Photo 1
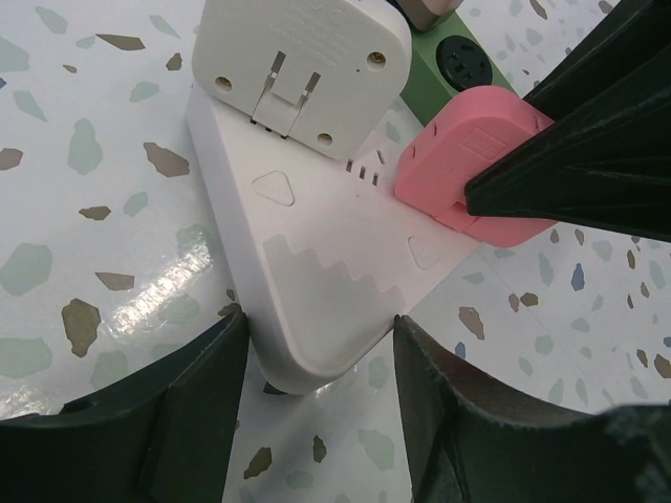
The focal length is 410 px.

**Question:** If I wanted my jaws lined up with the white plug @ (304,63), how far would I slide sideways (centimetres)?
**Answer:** Left: 0.3 cm

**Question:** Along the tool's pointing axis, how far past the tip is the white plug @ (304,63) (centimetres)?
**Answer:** Around 5.0 cm

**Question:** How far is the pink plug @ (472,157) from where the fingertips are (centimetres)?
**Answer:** Around 8.0 cm

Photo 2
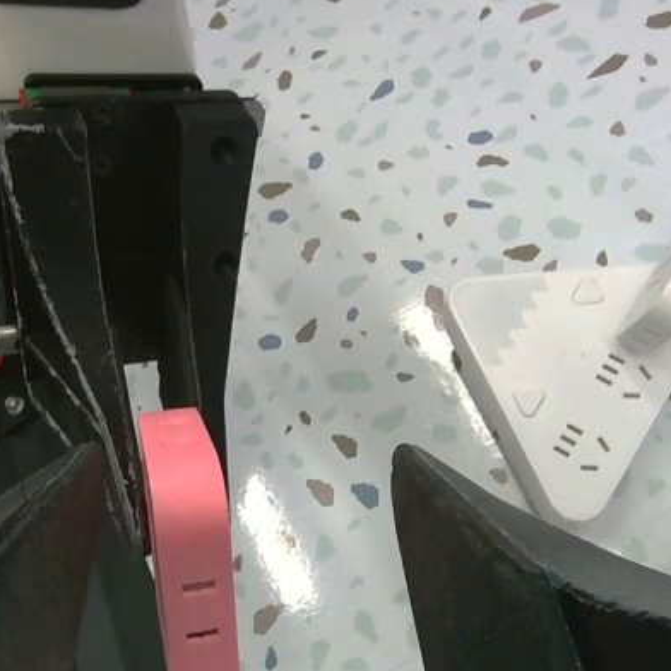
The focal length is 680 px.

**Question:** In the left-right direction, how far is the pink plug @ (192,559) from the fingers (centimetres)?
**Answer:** Left: 1.1 cm

